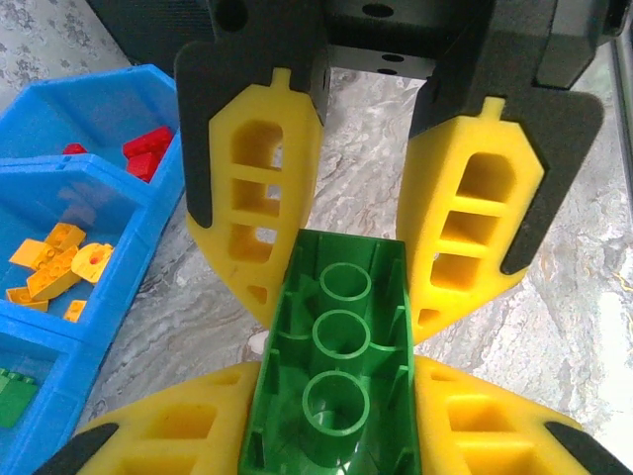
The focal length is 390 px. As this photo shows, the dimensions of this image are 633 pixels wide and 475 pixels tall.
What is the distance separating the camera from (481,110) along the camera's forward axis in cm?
7.1

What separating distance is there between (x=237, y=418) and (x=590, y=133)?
83 millimetres

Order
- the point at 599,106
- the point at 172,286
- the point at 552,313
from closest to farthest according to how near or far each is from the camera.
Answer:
the point at 599,106 → the point at 552,313 → the point at 172,286

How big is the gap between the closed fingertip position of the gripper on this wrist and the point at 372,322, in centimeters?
2.0

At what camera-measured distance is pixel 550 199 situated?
0.078 m

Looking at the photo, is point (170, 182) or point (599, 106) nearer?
point (599, 106)

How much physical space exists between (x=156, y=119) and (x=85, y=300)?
0.794 ft

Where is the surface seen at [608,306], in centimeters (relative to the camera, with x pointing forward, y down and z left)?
(28.7, 5.1, -21.5)

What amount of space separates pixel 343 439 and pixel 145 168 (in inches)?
18.35

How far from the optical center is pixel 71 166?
1.212 ft

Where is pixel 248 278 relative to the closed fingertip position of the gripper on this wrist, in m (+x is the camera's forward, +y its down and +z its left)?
(0.002, -0.025, 0.019)

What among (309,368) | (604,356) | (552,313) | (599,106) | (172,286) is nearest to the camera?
(599,106)

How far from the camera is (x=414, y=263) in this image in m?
0.090

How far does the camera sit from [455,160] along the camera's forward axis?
0.249ft

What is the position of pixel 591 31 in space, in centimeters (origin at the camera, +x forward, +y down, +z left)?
(6.3, -3.4, -4.5)

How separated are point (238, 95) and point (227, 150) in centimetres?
1.1

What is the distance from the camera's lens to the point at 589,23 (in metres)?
0.063

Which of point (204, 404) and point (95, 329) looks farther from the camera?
point (95, 329)

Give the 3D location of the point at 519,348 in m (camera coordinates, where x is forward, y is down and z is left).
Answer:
(0.287, 0.082, -0.148)

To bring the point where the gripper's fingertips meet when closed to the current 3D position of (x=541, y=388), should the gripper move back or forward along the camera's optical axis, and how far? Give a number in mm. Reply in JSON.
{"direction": "forward", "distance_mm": 177}

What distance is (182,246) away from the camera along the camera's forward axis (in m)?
0.430

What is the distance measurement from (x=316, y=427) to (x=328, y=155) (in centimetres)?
39.9

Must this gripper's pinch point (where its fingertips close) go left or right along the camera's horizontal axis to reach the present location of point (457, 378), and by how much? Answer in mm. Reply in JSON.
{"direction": "right", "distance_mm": 26}

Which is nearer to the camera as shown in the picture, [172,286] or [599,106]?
[599,106]

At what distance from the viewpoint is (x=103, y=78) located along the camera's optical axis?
46.2 centimetres

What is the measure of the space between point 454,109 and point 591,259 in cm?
30.6

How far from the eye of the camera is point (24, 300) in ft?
1.359
